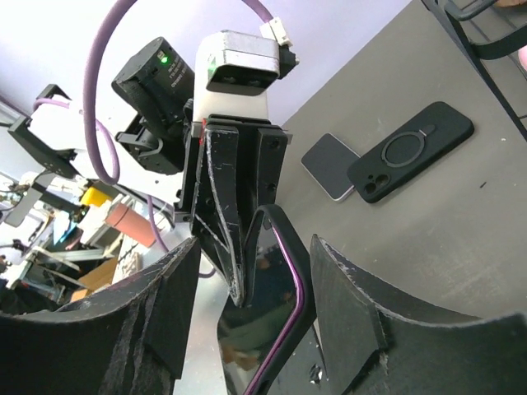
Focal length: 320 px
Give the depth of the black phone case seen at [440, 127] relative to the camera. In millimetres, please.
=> About 385 mm.
